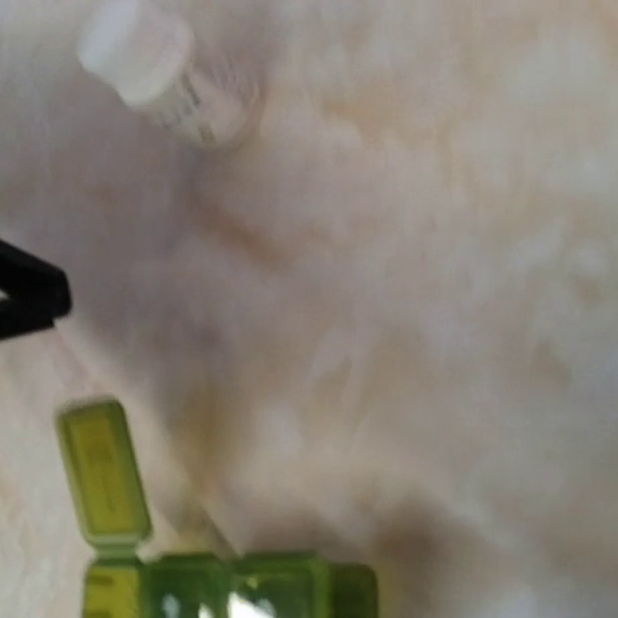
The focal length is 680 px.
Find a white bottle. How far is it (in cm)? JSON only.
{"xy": [141, 47], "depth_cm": 20.2}
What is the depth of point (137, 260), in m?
0.255
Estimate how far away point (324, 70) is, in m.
0.221
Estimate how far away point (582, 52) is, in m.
0.157
